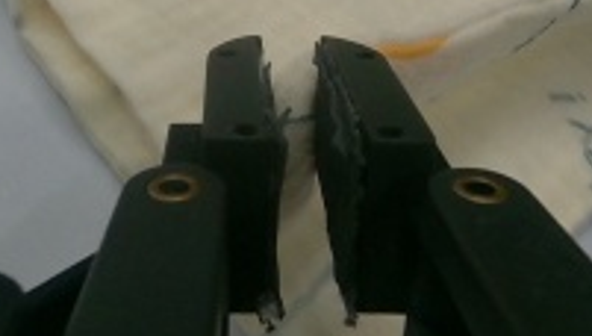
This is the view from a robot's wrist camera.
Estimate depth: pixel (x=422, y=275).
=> 7.8 cm
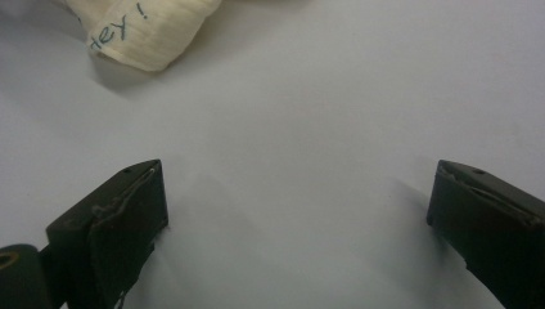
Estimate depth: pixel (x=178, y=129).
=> 11.5 cm
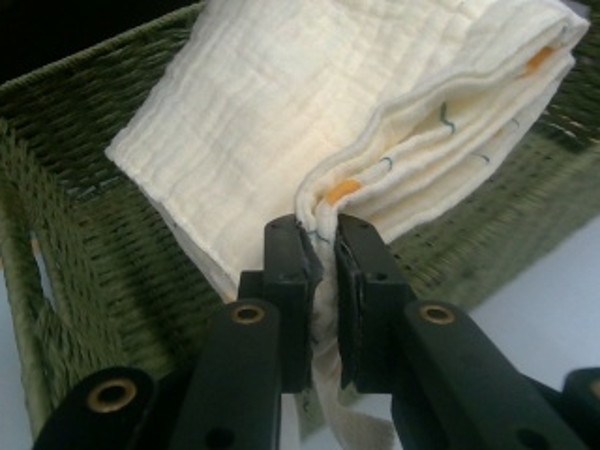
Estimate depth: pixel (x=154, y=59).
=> 29.3 cm
